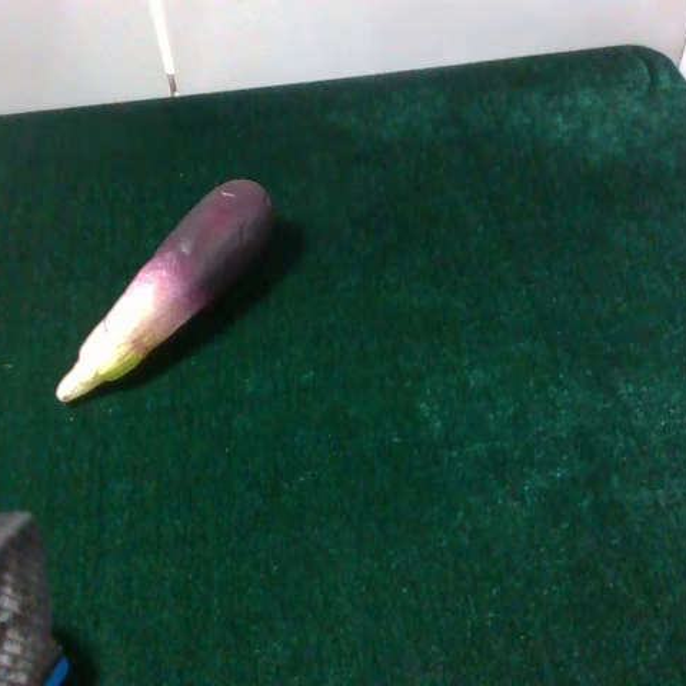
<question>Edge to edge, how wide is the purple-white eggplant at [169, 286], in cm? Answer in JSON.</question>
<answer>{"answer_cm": 3.8}</answer>
